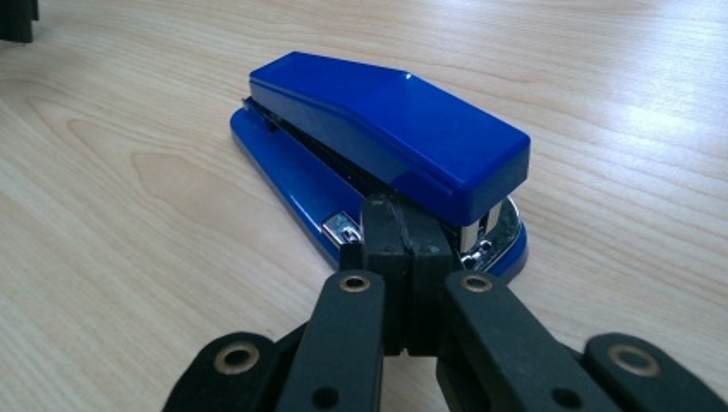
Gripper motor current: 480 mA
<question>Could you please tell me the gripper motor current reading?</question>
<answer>480 mA</answer>
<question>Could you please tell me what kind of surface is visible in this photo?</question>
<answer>A light wood-grain tabletop</answer>
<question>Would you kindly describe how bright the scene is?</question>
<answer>Fairly bright, with some glare at upper right</answer>
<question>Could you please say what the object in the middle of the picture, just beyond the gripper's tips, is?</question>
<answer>It is a blue stapler.</answer>
<question>How far is the stapler at pixel column 387, row 121 from where the picture was taken (millimetres)? Format: JSON</question>
<answer>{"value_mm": 90}</answer>
